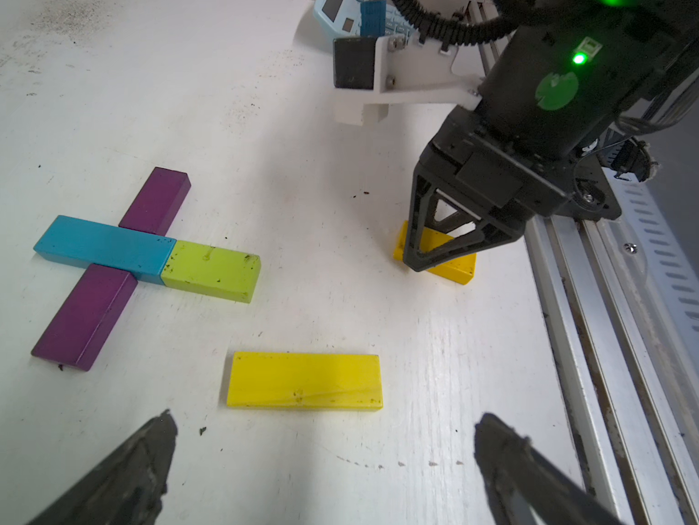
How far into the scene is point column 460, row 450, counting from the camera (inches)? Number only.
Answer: 7.5
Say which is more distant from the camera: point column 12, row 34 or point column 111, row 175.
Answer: point column 12, row 34
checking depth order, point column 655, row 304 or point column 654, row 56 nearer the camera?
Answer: point column 654, row 56
